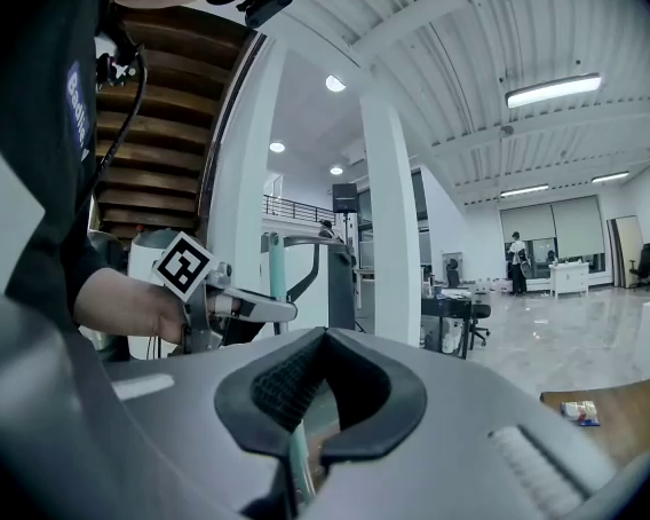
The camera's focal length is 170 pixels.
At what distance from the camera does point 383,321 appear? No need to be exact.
108 cm
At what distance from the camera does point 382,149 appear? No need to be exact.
104 cm
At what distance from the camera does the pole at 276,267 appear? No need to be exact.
25 cm
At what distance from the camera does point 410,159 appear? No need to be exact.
579 cm
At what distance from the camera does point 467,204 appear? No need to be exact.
455 cm
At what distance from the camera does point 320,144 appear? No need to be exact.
545 cm
